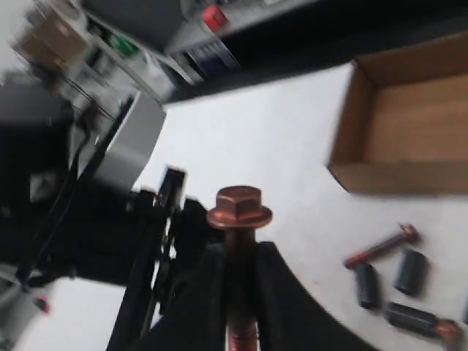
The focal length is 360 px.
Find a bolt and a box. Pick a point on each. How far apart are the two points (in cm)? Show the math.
Bolt: pixel (408, 235), depth ≈ 32.6 cm
Box: pixel (402, 138), depth ≈ 40.0 cm
Difference across the image ≈ 9.7 cm
Depth difference = 40.0 − 32.6 = 7.4 cm
Straight-line distance = √(difference across the image² + depth difference²) = √(9.7² + 7.4²) = 12.2 cm
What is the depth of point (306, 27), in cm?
65.2
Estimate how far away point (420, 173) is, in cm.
33.1
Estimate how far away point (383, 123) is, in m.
0.429
